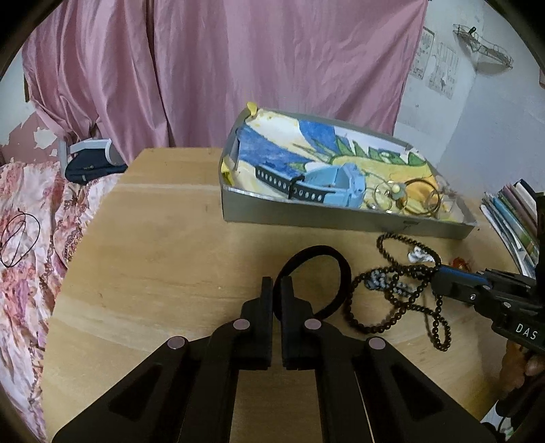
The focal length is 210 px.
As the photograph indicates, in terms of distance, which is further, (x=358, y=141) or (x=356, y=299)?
(x=358, y=141)

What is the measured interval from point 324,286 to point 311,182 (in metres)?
0.100

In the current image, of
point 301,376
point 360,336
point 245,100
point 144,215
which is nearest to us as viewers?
point 301,376

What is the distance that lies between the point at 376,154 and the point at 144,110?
2.221ft

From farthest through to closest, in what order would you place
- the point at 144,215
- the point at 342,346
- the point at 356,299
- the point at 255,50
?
the point at 255,50, the point at 144,215, the point at 356,299, the point at 342,346

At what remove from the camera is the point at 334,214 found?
0.569 ft

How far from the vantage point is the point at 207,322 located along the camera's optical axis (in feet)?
0.399

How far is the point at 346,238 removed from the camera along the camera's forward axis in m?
0.189

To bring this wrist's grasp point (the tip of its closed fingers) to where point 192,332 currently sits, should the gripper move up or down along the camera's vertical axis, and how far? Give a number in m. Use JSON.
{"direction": "down", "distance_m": 0.030}

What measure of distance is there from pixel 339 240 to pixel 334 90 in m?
0.703

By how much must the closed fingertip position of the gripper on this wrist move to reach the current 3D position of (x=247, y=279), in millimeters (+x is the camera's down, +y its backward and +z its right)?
(1, -17, -19)

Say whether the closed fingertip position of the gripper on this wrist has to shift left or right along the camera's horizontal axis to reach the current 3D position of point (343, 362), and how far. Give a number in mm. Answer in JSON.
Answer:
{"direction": "right", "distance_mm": 23}

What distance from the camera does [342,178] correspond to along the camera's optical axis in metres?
0.191

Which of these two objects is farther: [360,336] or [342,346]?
[360,336]

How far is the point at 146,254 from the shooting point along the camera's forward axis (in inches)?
5.76

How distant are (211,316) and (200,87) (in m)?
0.772

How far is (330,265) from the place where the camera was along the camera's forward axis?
0.166 metres

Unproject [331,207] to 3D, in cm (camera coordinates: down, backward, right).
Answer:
(-1.8, -16.5, 4.7)

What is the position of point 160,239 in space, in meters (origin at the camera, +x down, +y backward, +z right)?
(0.008, -0.158, -0.095)

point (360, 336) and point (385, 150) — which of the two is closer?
point (360, 336)

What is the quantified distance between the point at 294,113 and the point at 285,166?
154mm

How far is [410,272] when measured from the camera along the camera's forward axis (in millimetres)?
151

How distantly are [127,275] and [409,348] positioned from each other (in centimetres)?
22.9

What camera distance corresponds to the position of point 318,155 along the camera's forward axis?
11.33 inches

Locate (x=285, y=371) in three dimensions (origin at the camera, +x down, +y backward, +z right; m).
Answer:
(0.087, -0.107, 0.007)

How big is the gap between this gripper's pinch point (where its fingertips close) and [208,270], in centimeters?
5.2

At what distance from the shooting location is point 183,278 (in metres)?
0.139
